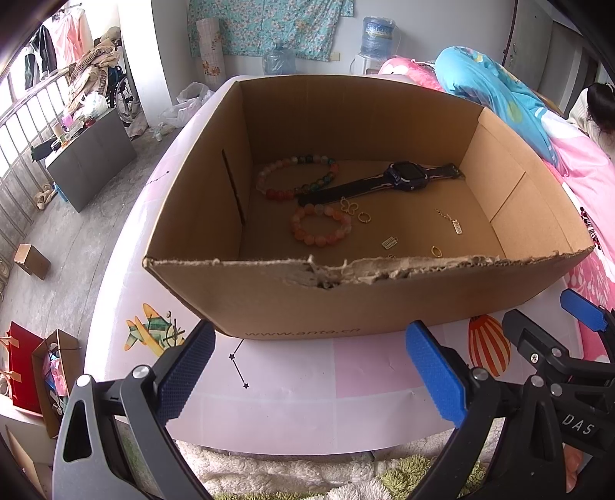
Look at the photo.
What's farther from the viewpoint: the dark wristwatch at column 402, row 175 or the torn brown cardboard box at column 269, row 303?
The dark wristwatch.
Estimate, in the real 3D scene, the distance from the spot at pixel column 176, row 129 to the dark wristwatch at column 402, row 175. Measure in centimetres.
That's roughly 166.1 centimetres.
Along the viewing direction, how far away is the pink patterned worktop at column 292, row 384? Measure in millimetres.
Somewhere near 154 millimetres.
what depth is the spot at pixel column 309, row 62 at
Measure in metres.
About 1.504 metres.
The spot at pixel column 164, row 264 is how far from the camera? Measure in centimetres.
About 7.2 centimetres.
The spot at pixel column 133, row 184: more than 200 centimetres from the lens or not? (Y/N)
N.
